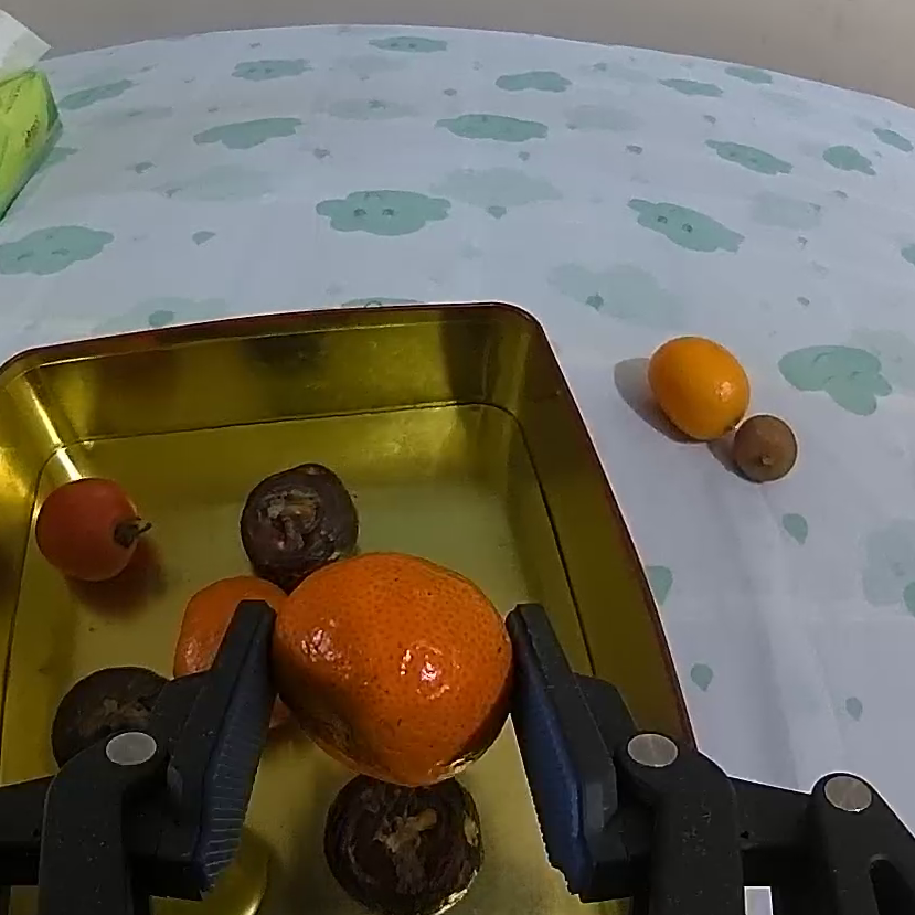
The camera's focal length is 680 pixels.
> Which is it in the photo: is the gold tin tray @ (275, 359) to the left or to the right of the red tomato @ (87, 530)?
right
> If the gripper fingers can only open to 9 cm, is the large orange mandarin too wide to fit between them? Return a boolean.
false
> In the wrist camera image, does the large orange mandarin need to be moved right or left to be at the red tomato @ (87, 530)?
left
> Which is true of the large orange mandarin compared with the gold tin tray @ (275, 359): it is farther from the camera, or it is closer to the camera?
closer
